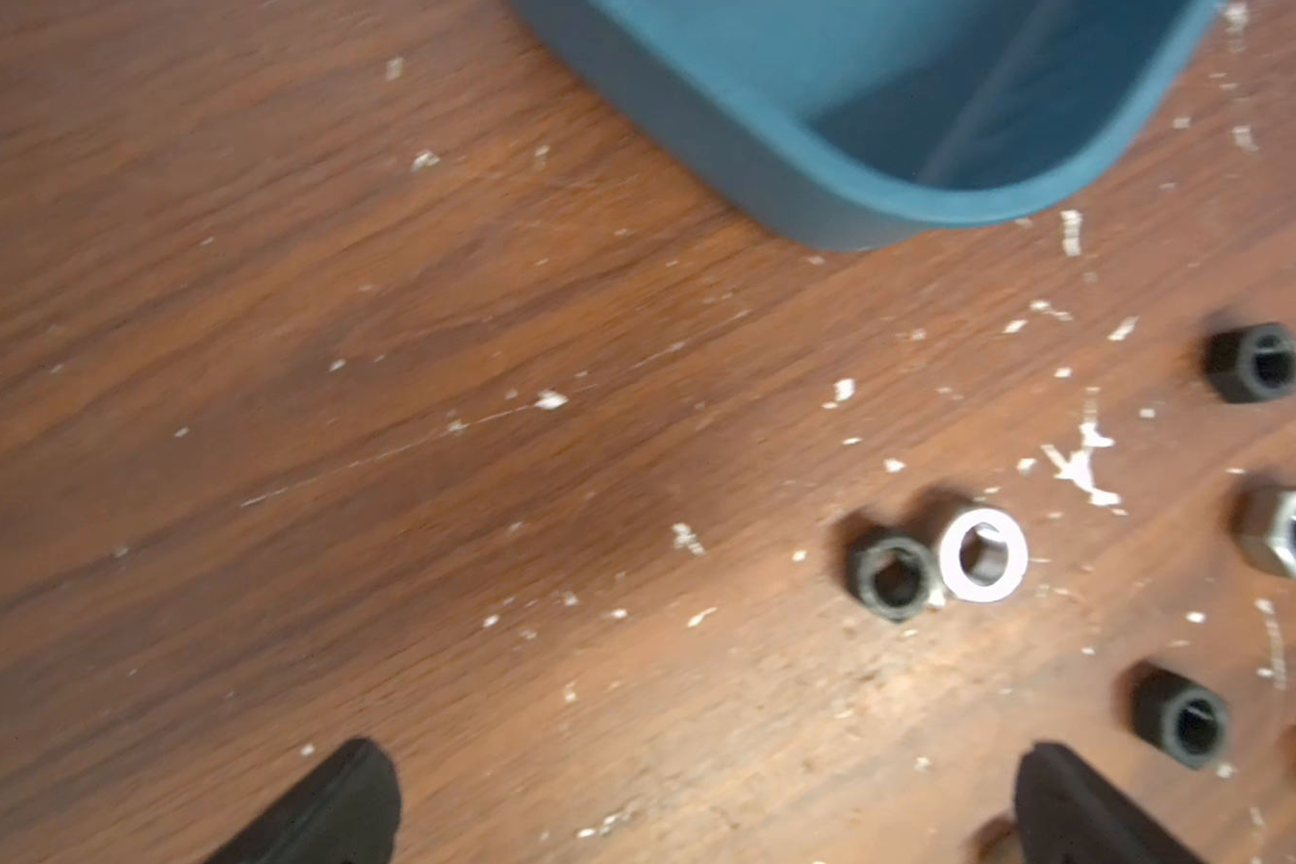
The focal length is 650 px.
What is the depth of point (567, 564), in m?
0.17
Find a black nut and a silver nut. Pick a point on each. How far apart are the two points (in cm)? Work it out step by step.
Black nut: pixel (1250, 364), depth: about 18.7 cm
Silver nut: pixel (1295, 527), depth: about 19.5 cm
Offset in the image plane: about 5.0 cm
Depth offset = 19.5 - 18.7 = 0.8 cm
Straight-line distance = sqrt(offset in the image plane^2 + depth offset^2) = sqrt(5.0^2 + 0.8^2) = 5.1 cm
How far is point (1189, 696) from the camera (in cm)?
18.0
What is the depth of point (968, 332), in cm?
18.7
